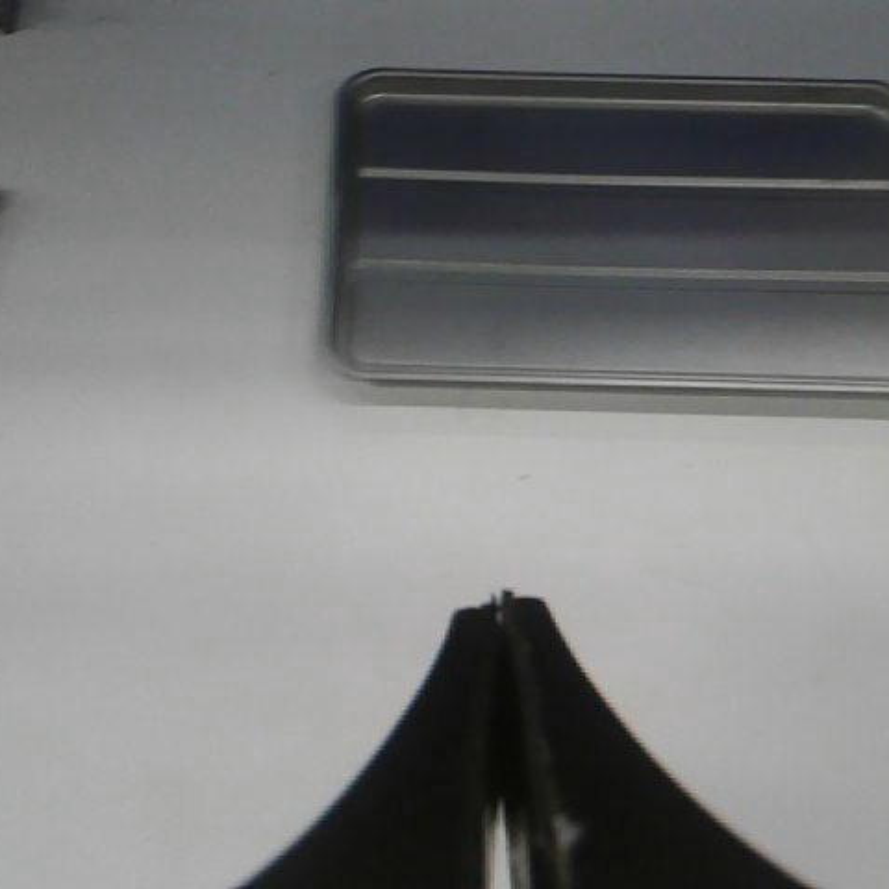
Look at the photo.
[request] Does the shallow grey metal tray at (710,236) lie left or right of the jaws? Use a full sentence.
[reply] Horizontally, the shallow grey metal tray is offset from the gripper to the right.
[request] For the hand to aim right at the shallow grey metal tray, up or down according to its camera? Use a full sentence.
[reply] To point right at the shallow grey metal tray, the image-frame shift for the gripper is up.
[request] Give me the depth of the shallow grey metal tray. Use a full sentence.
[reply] Measured from the camera, the shallow grey metal tray is 0.356 m away.
